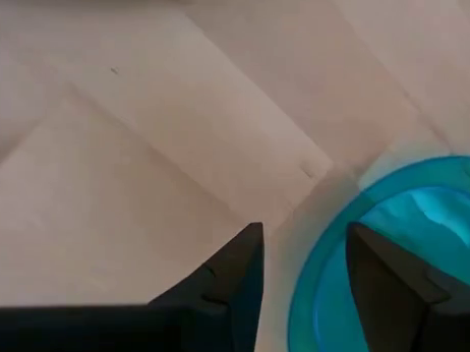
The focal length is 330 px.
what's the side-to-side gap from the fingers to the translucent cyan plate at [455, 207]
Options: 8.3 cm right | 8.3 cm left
8.3 cm right

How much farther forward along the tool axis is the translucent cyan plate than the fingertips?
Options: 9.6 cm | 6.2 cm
6.2 cm

